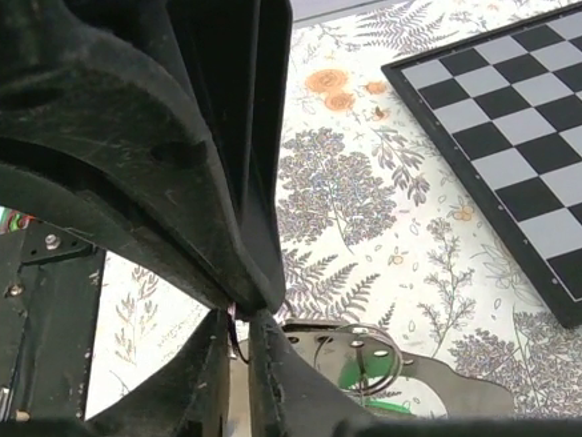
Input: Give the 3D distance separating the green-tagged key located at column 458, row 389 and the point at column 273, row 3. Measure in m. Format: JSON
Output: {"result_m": 0.301}
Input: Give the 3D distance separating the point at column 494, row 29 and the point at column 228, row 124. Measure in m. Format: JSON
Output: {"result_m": 0.532}
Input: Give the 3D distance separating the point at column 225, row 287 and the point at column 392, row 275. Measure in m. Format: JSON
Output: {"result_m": 0.316}
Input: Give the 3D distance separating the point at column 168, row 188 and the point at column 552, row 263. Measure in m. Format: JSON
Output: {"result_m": 0.355}
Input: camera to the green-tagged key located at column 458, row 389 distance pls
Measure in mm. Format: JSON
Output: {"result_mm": 363}
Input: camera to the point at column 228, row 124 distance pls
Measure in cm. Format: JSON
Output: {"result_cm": 12.2}
